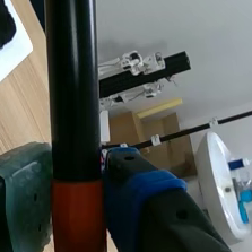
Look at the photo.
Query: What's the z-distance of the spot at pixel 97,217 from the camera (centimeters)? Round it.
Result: Depth: 11 centimeters.
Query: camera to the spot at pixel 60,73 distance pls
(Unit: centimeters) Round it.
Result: Its depth is about 11 centimeters.
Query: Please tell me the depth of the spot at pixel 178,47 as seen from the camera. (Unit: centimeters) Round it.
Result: It's roughly 202 centimeters from the lens.
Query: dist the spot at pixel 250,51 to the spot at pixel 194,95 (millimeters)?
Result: Roughly 426 millimeters.
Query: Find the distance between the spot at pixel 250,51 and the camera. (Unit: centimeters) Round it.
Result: I'd estimate 209 centimeters.
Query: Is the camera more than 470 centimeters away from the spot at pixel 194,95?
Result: No.
